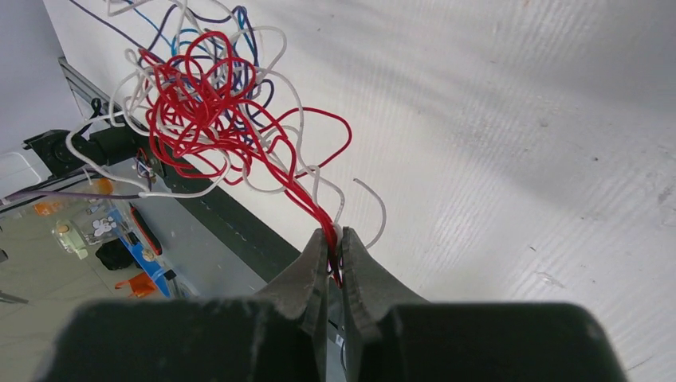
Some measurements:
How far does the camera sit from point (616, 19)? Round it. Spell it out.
fifteen centimetres
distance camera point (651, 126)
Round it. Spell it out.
sixteen centimetres
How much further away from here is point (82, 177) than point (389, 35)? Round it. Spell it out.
forty centimetres
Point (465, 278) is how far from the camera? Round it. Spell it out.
twenty-seven centimetres
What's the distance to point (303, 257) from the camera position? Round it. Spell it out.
eleven centimetres
